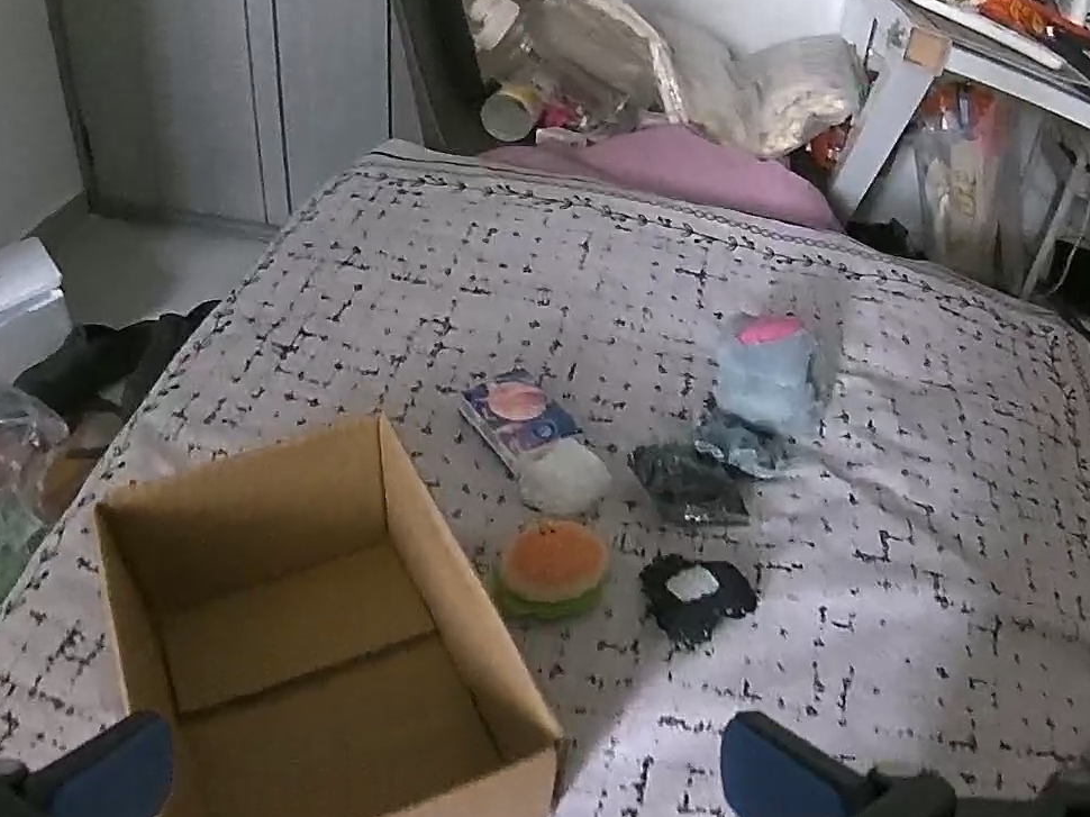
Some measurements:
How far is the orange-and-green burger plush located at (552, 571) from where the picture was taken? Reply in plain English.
Maybe 438 mm.
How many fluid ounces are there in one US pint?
16 fluid ounces
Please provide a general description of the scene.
Several small objects and an open container rest on a fabric-covered surface, with two dark blue gripper fingers visible at the bottom edge. Behind the surface are grey panels, assorted bags and part of a white table.
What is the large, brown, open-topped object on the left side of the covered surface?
A cardboard box
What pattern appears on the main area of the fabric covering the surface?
It has broken, dark crisscrossing lines and specks on a pale background.
